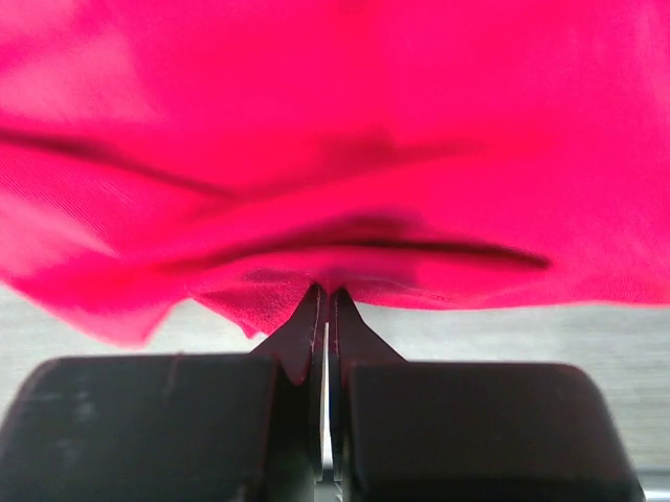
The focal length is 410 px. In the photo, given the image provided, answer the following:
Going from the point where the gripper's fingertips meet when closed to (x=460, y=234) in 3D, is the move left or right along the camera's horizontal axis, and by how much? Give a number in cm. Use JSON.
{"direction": "right", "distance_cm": 4.2}

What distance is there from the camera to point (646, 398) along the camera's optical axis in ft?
0.505

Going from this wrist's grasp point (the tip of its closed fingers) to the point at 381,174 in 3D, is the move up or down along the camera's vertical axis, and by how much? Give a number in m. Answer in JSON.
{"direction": "up", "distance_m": 0.041}

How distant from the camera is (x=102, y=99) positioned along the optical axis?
0.127 metres

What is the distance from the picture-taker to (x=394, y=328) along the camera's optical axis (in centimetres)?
15.8

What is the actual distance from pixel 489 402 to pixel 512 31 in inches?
4.11

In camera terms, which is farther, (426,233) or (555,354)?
(555,354)

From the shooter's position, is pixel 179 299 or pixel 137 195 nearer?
pixel 137 195

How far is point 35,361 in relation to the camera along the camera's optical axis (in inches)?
7.95

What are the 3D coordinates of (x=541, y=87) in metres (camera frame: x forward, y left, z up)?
(0.109, -0.055, 0.044)

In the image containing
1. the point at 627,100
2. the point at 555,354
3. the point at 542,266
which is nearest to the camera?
the point at 627,100

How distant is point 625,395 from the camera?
0.508ft

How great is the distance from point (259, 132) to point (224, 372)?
0.106 metres

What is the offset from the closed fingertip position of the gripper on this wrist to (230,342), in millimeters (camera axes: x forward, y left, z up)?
(25, 42, -21)

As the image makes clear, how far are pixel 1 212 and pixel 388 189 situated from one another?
14.9cm

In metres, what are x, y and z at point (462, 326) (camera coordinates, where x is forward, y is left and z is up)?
(0.153, -0.047, -0.029)

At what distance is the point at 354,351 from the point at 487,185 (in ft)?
0.215

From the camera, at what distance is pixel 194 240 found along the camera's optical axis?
0.457 feet

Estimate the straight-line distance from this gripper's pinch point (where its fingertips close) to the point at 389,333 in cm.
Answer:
2.9

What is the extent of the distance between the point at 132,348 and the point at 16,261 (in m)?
0.059

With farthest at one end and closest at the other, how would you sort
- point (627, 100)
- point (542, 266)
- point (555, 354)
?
point (555, 354)
point (542, 266)
point (627, 100)

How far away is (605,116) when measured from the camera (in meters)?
0.109

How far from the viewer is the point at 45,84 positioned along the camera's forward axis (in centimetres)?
12.7

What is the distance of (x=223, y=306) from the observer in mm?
157

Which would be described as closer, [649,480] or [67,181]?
[67,181]

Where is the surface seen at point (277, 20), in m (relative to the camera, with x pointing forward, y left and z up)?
(0.112, 0.016, 0.063)

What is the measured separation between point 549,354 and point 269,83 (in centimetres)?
13.7
